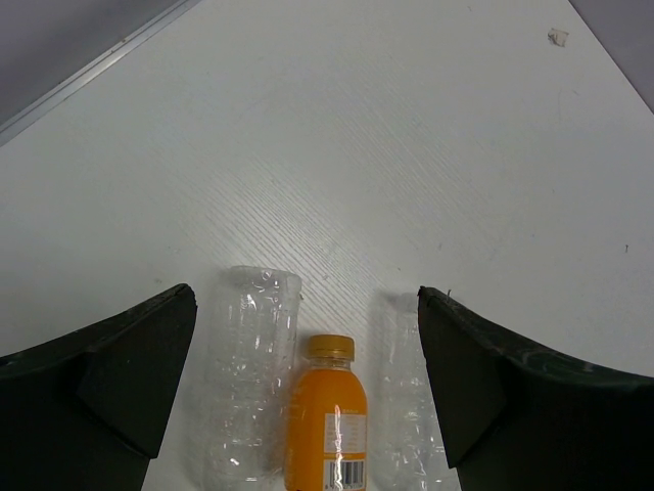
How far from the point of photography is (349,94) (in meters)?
0.39

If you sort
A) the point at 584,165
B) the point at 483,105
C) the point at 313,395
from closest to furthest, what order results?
the point at 313,395 < the point at 483,105 < the point at 584,165

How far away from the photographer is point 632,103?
1.638ft

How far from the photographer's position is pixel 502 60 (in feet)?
1.47

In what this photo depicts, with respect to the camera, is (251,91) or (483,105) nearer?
(251,91)

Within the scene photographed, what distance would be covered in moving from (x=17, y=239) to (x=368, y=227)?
28.7 centimetres

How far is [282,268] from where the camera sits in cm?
35.5

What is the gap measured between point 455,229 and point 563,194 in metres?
0.15

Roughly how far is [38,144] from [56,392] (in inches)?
12.19

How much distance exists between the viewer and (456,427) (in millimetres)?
105

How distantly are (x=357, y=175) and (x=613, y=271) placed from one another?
33.6cm

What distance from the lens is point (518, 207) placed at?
1.429 ft

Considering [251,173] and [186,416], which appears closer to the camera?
[186,416]

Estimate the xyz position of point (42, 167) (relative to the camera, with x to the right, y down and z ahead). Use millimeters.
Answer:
(-216, -64, 309)

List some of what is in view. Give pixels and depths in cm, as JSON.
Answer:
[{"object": "orange bottle", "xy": [327, 419], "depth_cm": 29.4}]

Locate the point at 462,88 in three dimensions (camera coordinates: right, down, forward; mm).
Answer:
(154, -173, 428)

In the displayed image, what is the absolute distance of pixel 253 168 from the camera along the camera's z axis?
35.6 cm

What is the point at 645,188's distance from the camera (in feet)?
1.62
